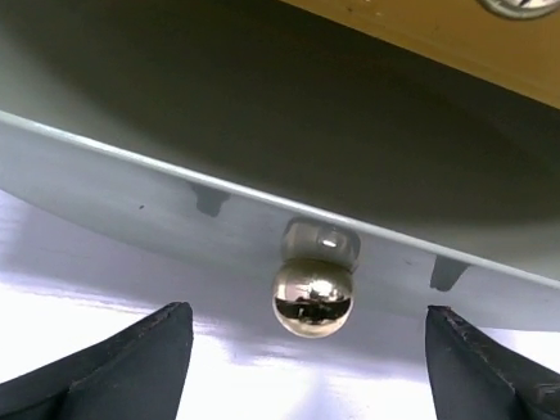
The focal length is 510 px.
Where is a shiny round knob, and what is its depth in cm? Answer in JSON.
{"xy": [312, 289], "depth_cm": 13.1}
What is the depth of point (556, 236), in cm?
12.8
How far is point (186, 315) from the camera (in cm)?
14.8
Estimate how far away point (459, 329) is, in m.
0.119
